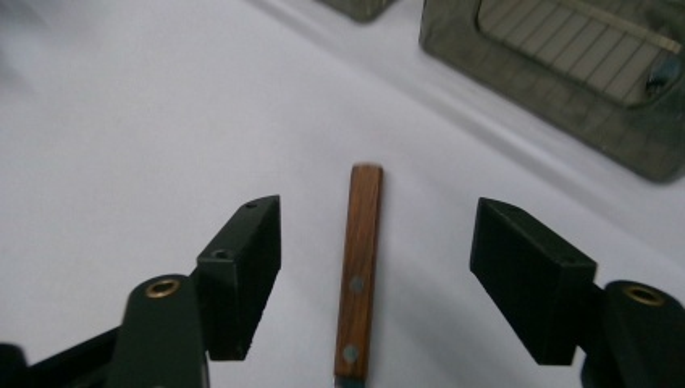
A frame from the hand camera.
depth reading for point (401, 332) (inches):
5.9
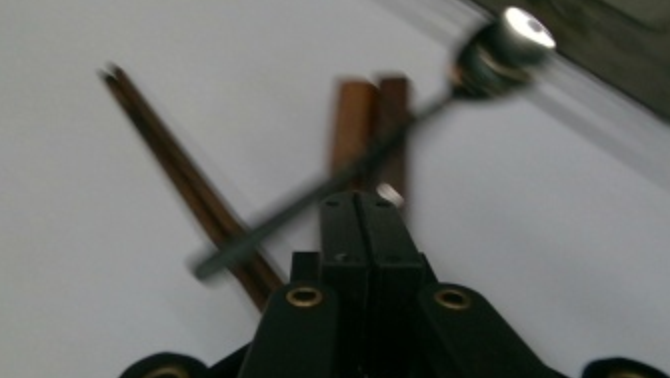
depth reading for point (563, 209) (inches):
6.6
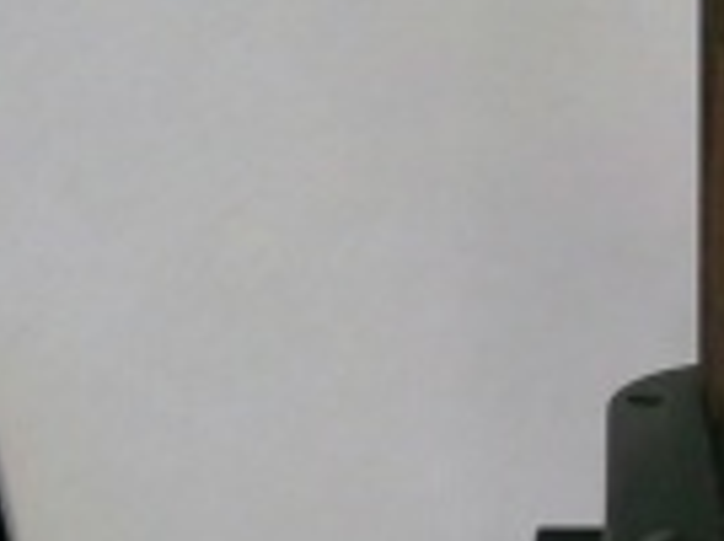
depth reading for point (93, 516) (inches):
7.2
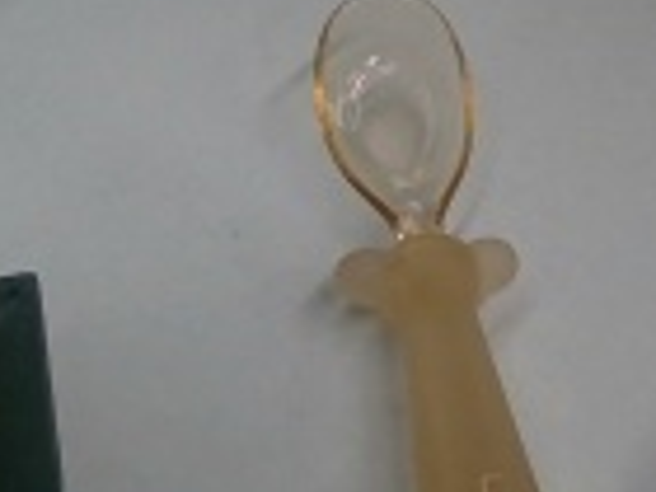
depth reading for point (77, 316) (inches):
6.1
